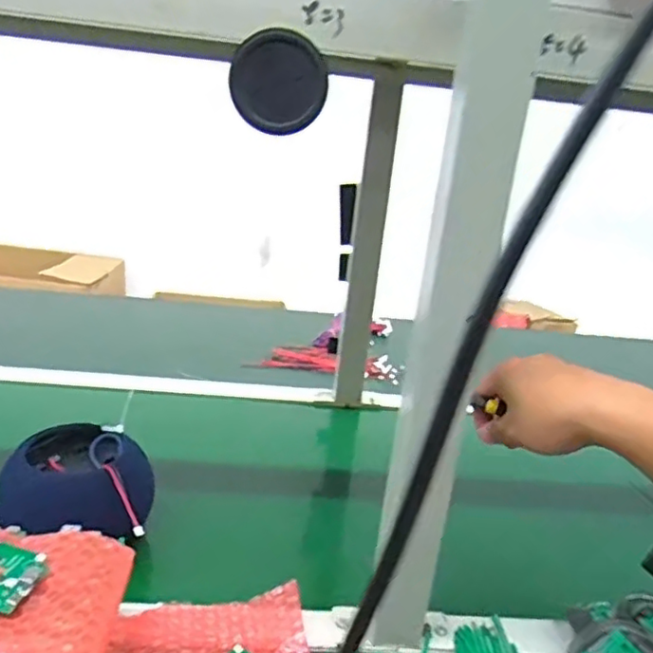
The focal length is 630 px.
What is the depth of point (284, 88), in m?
0.392
